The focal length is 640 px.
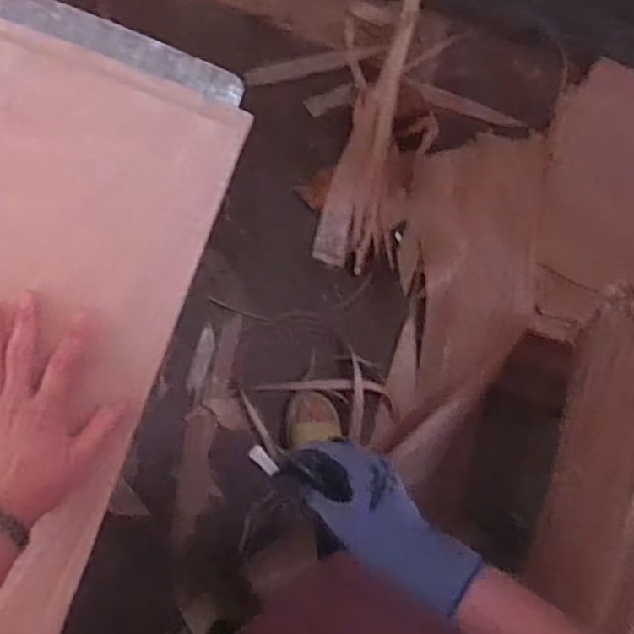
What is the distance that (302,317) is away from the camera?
1.281m

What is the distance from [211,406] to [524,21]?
97.5cm

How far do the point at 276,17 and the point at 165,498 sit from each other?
0.994m

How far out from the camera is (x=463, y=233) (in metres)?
1.277

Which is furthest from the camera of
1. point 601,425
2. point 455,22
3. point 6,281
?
point 455,22

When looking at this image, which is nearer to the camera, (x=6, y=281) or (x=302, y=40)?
(x=6, y=281)

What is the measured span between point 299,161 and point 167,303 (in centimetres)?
78.5

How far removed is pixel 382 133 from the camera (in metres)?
1.239

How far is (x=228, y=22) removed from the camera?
1.309 metres

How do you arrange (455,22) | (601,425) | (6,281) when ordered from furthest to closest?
(455,22)
(601,425)
(6,281)

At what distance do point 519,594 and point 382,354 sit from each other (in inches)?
32.38

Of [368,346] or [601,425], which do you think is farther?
[368,346]

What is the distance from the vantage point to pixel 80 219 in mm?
539

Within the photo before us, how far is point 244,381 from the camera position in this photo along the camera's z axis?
1.274 m

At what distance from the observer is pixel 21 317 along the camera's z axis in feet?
1.716

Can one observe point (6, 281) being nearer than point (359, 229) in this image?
Yes

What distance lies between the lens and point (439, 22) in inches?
49.88

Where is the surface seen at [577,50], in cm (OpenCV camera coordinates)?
(50.8, -52.1, 123.1)

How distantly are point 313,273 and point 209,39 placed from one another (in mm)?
545

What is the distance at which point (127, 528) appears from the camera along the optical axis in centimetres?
128.7

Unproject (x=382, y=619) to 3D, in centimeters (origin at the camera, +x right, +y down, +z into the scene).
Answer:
(8.4, 38.4, 82.7)

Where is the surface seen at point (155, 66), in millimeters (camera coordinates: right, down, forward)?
(-138, -215, 539)

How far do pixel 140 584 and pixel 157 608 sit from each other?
0.056 metres
